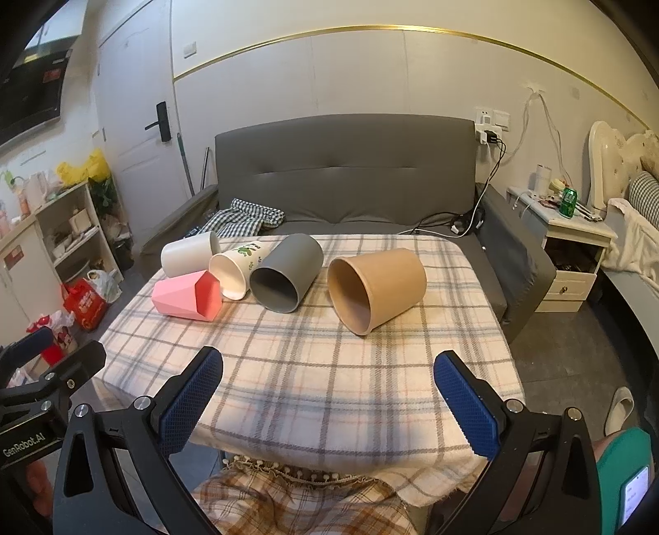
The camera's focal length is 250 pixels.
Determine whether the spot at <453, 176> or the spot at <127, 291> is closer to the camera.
spot at <453, 176>
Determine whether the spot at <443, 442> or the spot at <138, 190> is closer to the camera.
spot at <443, 442>
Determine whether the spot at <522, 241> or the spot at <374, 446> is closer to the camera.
spot at <374, 446>
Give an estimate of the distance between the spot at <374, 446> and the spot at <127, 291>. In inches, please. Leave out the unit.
70.6
